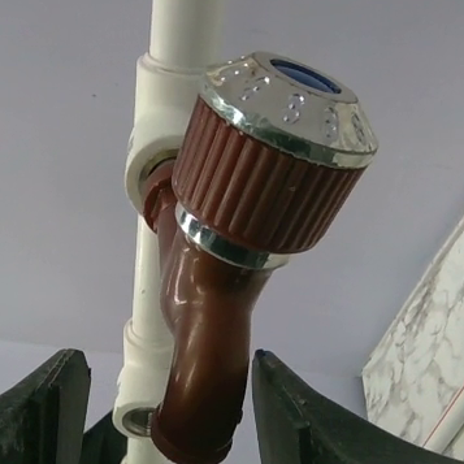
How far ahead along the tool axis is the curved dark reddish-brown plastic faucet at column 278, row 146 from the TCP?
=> 1 centimeter
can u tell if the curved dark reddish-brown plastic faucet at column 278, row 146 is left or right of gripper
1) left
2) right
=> 2) right
